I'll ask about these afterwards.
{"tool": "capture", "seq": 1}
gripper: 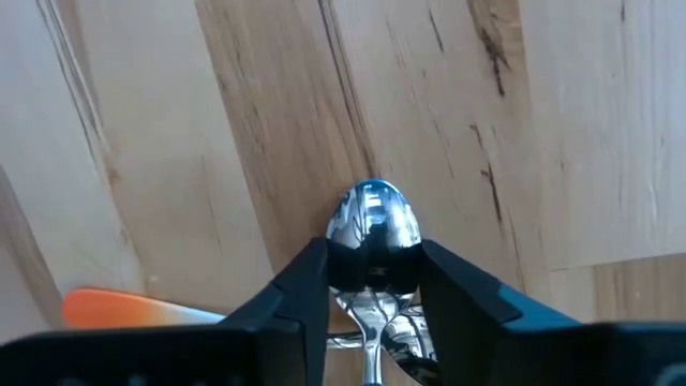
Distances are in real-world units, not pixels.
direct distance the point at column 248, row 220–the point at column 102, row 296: 0.06 m
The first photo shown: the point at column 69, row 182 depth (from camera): 0.11 m
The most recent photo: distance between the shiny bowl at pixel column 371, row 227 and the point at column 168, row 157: 0.07 m
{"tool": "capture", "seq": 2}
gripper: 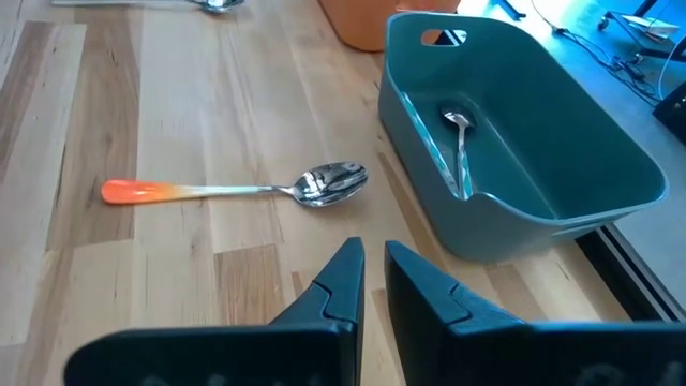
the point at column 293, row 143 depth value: 0.28 m
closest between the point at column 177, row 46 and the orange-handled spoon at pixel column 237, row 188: the orange-handled spoon at pixel column 237, row 188
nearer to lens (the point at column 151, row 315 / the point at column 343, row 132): the point at column 151, row 315
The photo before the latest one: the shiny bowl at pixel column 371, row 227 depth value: 0.10 m
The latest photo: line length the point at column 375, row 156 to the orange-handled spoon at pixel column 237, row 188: 0.11 m
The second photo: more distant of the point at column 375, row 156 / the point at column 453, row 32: the point at column 453, row 32
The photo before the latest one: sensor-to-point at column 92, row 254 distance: 0.12 m
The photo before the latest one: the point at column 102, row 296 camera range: 0.12 m
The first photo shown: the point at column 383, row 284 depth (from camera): 0.10 m
